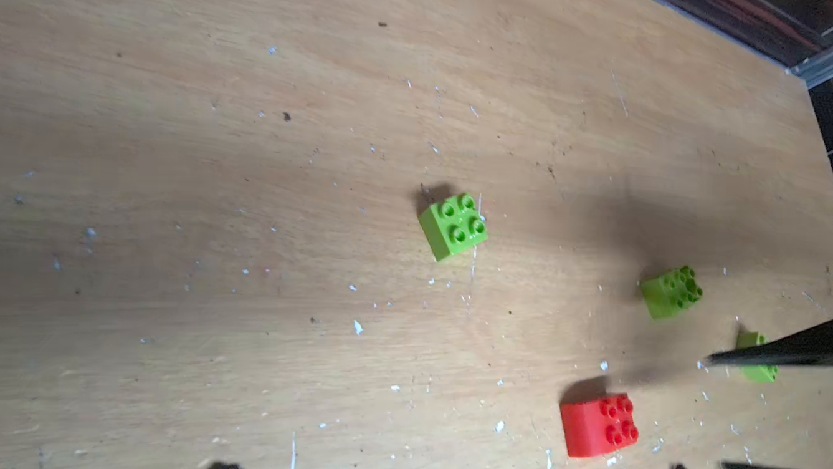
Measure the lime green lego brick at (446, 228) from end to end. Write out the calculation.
Actual span ≈ 3.7 cm
Endpoints: (426, 237), (479, 214)
Apparent span = √((479 − 426)² + (237 − 214)²) = 58 px
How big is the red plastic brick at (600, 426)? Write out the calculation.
Actual span ≈ 4.9 cm
Endpoints: (564, 433), (632, 420)
Apparent span = √((632 − 564)² + (433 − 420)²) = 69 px
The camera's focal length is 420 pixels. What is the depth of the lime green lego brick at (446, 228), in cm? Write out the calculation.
Depth = focal length × actual span ÷ apparent span = 420 × 3.7 ÷ 58 = 26.8 cm
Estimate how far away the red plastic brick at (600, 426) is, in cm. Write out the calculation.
Depth = focal length × actual span ÷ apparent span = 420 × 4.9 ÷ 69 = 29.8 cm
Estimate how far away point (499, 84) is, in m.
0.34
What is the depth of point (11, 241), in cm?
17.8
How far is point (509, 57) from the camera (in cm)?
35.7
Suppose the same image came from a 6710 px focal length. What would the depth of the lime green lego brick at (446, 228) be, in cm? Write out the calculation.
Depth = focal length × actual span ÷ apparent span = 6710 × 3.7 ÷ 58 = 428.1 cm
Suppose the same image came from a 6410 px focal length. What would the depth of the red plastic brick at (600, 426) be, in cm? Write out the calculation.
Depth = focal length × actual span ÷ apparent span = 6410 × 4.9 ÷ 69 = 455.2 cm
